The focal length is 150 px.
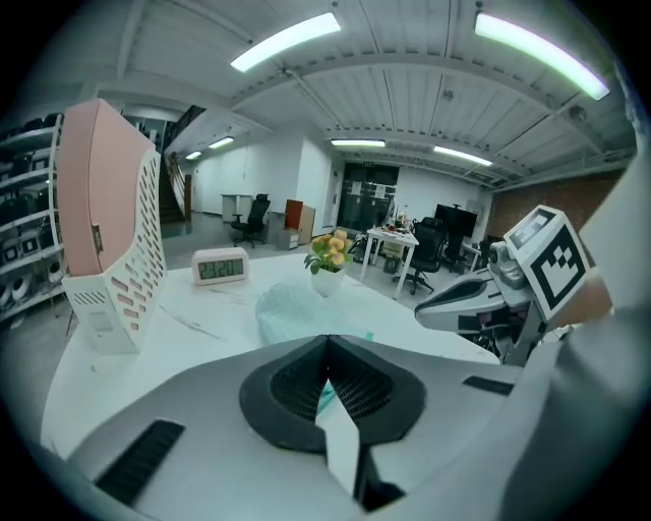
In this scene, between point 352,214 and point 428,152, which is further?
point 352,214

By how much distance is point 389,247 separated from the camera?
2860mm

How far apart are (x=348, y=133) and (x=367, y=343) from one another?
13.307ft

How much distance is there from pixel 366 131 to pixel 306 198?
6.690 feet

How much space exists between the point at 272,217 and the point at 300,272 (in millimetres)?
2919

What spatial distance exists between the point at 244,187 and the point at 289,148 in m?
1.53

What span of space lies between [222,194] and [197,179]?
2103 millimetres

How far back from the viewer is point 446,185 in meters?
3.35

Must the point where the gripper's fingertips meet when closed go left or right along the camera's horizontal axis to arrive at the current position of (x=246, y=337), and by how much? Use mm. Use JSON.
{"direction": "left", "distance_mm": 133}

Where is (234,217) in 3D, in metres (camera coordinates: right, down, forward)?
(-2.223, -1.032, 3.343)

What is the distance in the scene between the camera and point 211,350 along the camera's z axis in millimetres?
172

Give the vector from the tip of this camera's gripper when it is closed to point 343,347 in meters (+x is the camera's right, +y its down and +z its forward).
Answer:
(0.003, 0.001, -0.023)

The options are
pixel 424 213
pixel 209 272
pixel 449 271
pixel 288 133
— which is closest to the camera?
pixel 209 272

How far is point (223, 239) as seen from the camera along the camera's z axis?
2.79 m

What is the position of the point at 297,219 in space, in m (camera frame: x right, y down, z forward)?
(-0.595, -0.847, 3.125)

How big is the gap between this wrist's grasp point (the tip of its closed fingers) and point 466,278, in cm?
18.2

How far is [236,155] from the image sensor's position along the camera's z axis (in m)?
3.31

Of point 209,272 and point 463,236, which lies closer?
point 209,272

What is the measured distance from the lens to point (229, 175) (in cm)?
351.7

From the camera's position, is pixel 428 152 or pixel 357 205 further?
pixel 357 205

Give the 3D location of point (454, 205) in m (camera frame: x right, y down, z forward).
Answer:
(3.428, -1.464, 3.280)

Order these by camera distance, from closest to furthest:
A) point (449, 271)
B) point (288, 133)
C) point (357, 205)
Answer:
point (288, 133), point (449, 271), point (357, 205)

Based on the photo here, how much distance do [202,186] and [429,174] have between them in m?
6.96

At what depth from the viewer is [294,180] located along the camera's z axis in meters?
2.98

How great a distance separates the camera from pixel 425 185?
3.59m

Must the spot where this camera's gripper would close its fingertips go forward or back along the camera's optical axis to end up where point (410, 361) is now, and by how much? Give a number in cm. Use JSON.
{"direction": "back", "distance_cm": 5.1}

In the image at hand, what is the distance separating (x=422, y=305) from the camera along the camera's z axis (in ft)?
0.55
